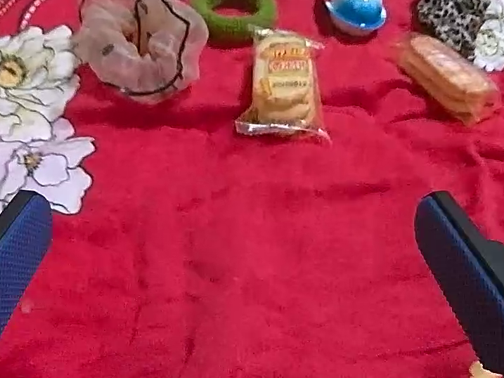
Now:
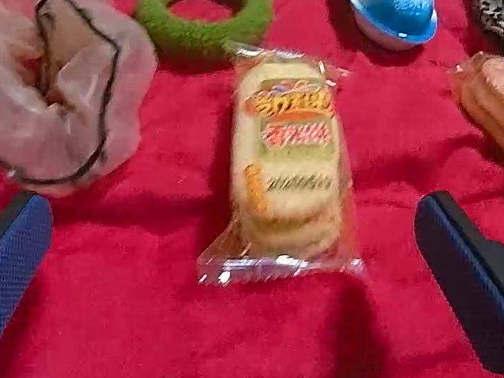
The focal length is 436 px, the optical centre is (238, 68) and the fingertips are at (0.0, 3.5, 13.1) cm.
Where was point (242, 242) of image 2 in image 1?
[259, 114]
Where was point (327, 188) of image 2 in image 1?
[304, 87]
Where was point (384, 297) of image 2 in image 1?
[338, 149]
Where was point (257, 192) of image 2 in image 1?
[266, 89]
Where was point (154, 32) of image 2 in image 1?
[206, 19]
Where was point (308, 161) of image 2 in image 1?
[294, 76]
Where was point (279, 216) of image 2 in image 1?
[278, 99]
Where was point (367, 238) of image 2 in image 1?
[329, 126]
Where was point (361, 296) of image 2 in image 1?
[326, 149]
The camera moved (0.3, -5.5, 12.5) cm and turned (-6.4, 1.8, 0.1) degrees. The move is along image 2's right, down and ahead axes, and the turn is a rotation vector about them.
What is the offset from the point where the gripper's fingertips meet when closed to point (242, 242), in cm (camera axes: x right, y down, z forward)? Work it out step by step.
Same point in image 1: (259, 114)
Lens distortion: small
Corrected for the turn = (259, 114) rotated by (6.4, -1.8, -0.1) degrees = (245, 65)
Disparity in y = 65 - 242 = -177 px
Pixels from centre = 65 - 68 = -3 px
Depth = (focal length · move down - pixels from centre · move ahead) / disparity = (436 · (-5.5) - (-3) · 12.5) / (-177) = (-2398 - (-37.5)) / (-177) = -2360.5 / (-177) = 13.3 cm
Right of the camera ≈ 0.1 cm
Down from the camera ≈ 5.6 cm
From the fingertips = (right, down, depth) - fingertips = (0.1, 5.6, 13.3) - (0.0, 3.5, 13.1) = (0.1, 2.1, 0.2) cm
Would closing now pinch that exact spot? no
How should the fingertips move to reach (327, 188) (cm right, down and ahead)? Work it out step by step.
Same point in image 1: (304, 87)
Lens distortion: small
Corrected for the turn = (304, 87) rotated by (6.4, -1.8, -0.1) degrees = (290, 38)
Disparity in y = 38 - 188 = -150 px
Pixels from centre = 38 - 68 = -30 px
Depth = (focal length · move down - pixels from centre · move ahead) / disparity = (436 · (-5.5) - (-30) · 12.5) / (-150) = (-2398 - (-375)) / (-150) = -2023 / (-150) = 13.5 cm
Right of the camera ≈ 2.9 cm
Down from the camera ≈ 3.9 cm
From the fingertips = (right, down, depth) - fingertips = (2.9, 3.9, 13.5) - (0.0, 3.5, 13.1) = (2.9, 0.4, 0.4) cm
Would closing now pinch that exact spot? maybe
